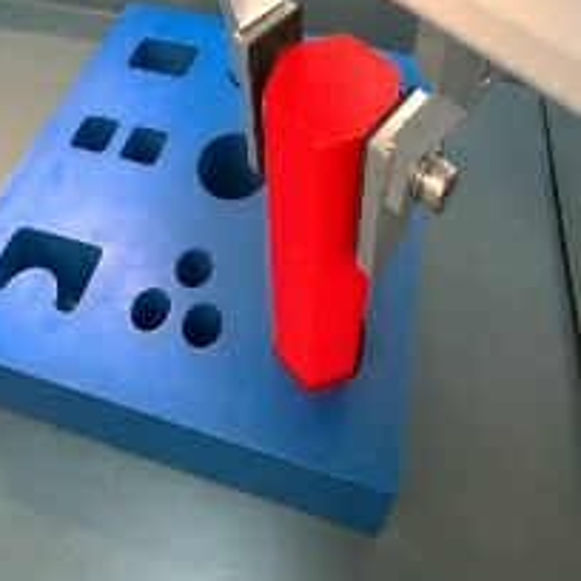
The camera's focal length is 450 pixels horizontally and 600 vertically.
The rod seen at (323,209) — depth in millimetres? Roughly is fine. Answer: About 123 mm
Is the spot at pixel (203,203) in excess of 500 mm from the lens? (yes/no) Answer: No
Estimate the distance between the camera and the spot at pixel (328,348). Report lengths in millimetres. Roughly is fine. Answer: About 170 mm
